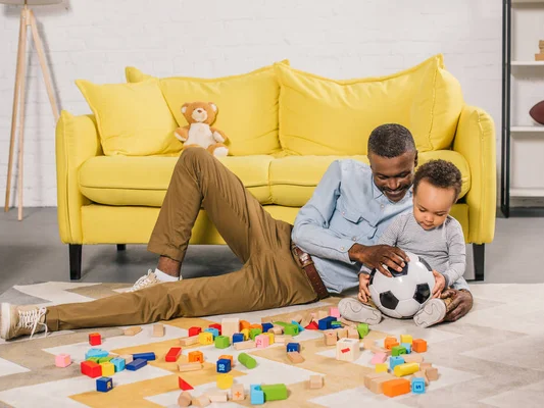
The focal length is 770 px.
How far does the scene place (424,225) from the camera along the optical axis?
104 inches

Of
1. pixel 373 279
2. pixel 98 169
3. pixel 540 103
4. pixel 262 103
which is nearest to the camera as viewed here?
pixel 373 279

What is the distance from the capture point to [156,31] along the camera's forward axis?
5.41 meters

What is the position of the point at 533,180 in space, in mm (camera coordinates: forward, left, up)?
(5224, -1769, 162)

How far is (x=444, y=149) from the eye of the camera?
3.56 m

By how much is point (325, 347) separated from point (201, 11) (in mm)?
3553

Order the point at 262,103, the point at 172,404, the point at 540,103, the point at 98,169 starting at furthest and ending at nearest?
1. the point at 540,103
2. the point at 262,103
3. the point at 98,169
4. the point at 172,404

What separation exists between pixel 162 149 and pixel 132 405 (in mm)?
2189

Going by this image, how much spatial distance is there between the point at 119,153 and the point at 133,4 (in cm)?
207

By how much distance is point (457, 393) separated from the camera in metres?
1.95

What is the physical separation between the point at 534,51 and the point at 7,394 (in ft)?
14.1

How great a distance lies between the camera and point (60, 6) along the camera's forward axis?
5.49 metres

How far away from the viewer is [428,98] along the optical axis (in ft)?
11.8

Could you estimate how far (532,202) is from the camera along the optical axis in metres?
5.34

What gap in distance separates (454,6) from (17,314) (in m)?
3.80

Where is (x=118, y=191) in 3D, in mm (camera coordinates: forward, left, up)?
(3335, 667, 56)

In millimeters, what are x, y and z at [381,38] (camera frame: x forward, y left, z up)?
(5245, -744, 1131)

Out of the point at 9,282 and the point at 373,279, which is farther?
the point at 9,282

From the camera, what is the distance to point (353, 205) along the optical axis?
110 inches

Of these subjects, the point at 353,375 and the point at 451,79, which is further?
the point at 451,79

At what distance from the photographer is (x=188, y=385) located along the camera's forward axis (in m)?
1.97

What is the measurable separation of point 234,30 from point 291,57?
44 centimetres
